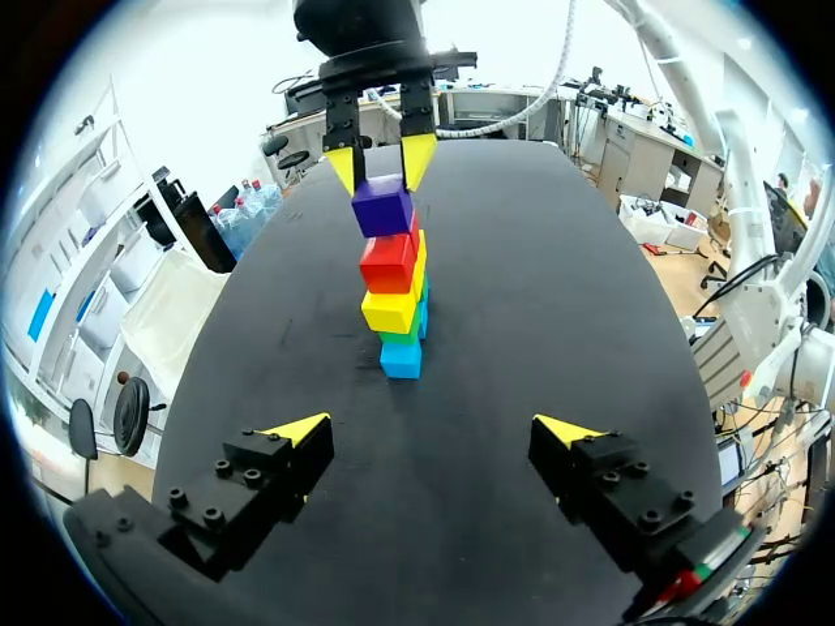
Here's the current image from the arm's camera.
Is the blue cube at (398, 357) more than 5.2 centimeters wide, edge to edge? Return a boolean. Answer: False
Between the blue cube at (398, 357) and the purple cube at (381, 201), which is further from where the shot was taken? Answer: The blue cube.
Give me the range from the camera to the yellow cube at (389, 312). Answer in cm. Answer: 18.8 centimeters.
